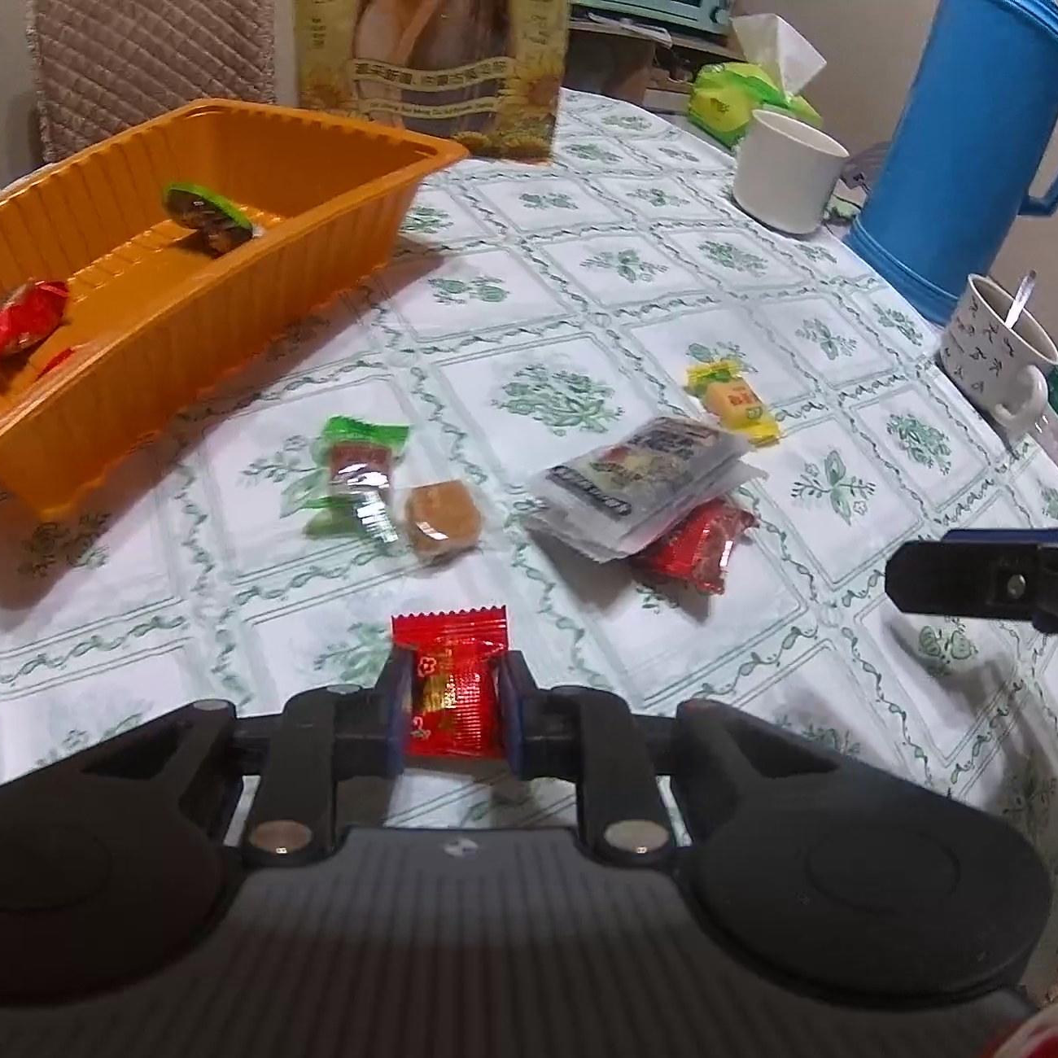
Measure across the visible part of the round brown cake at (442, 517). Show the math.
Real size: about 2.5 cm
Edges: (405, 534), (476, 503)
Apparent size = sqrt((476 - 405)^2 + (534 - 503)^2) = 77 px
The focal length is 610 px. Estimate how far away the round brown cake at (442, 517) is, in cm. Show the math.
Depth = focal length * real size / apparent size = 610 * 2.5 / 77 = 19.8 cm
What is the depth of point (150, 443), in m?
0.218
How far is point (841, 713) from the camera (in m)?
0.174
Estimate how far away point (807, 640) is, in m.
0.191
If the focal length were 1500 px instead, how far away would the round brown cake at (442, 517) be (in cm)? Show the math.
Depth = focal length * real size / apparent size = 1500 * 2.5 / 77 = 48.7 cm
